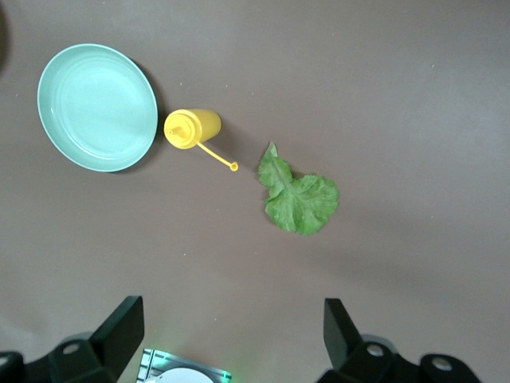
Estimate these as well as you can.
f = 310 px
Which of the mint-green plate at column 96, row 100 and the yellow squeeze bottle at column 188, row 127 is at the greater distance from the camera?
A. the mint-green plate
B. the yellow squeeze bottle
A
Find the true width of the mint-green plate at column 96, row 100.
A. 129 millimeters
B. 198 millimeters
B
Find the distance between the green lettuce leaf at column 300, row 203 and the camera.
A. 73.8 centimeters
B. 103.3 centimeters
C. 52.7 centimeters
C
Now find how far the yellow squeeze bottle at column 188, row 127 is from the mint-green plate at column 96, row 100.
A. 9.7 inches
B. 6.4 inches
A
